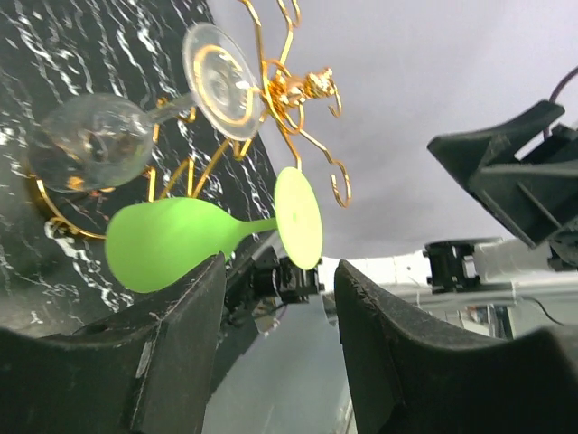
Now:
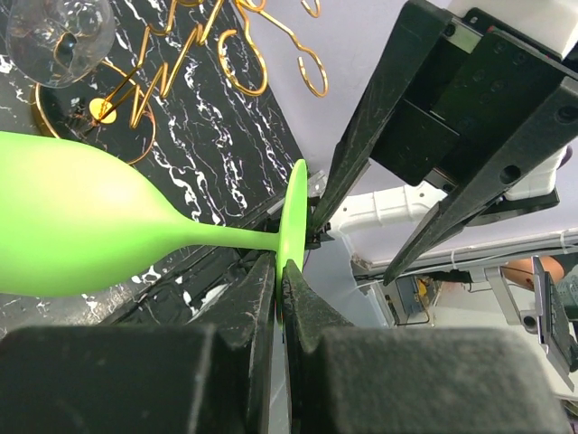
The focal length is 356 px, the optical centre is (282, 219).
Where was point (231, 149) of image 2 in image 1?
[221, 198]
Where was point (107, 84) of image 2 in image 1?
hidden
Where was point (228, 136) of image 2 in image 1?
[218, 185]
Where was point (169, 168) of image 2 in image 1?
hidden
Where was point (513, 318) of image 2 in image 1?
hidden
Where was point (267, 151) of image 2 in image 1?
[253, 194]
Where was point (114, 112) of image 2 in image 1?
hidden
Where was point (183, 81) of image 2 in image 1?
[177, 130]
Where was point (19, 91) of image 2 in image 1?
[16, 165]
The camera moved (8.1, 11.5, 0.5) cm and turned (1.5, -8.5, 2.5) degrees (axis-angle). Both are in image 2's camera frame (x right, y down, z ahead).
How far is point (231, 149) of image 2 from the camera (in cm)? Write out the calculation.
Match in image 1: (221, 198)
Lens distortion: small
With the camera's turn undone = (221, 198) rotated by (-1.5, 8.5, -2.5) degrees = (274, 209)
Disparity in y = 209 − 149 = 60 px
Pixels from centre = 209 − 219 = -10 px
Depth = (focal length × move down − pixels from centre × move ahead) / disparity = (356 × 11.5 − (-10) × 0.5) / 60 = (4094 − (-5)) / 60 = 4099 / 60 = 68.3 cm
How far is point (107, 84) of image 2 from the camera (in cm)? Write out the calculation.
Match in image 1: hidden, so can't triangulate
Depth by eye ≈ 49.2 cm
